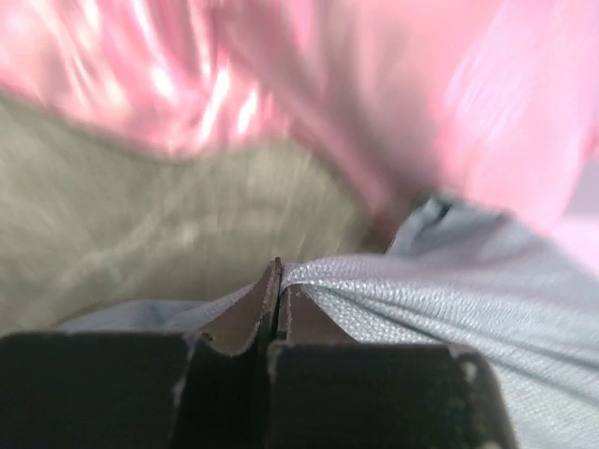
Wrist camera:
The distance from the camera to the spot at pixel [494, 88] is 278mm.
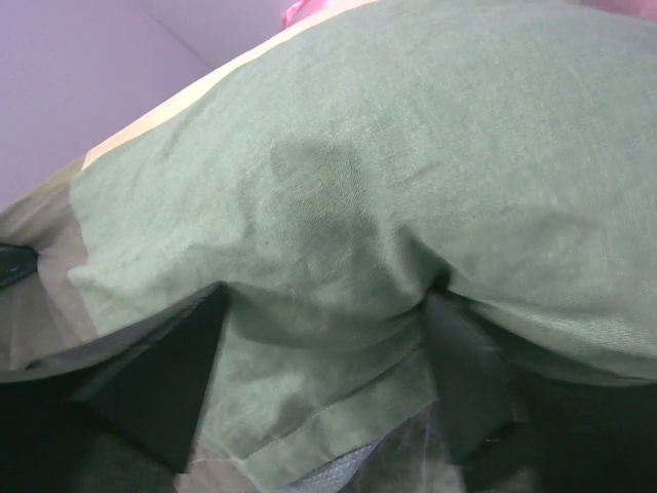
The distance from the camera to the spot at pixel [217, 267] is 135mm.
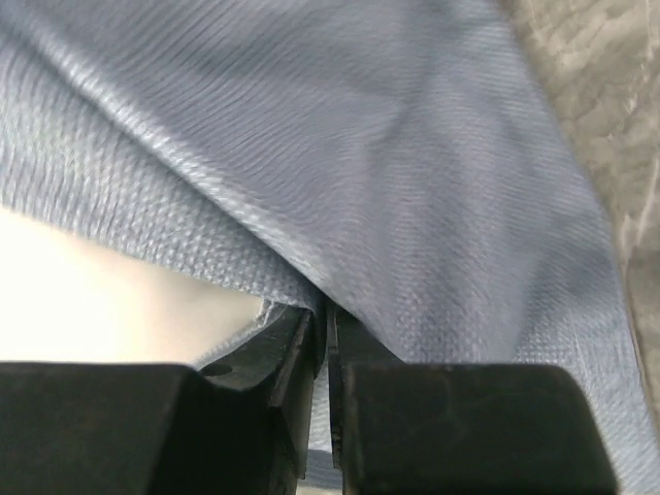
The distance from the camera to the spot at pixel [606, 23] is 151mm.
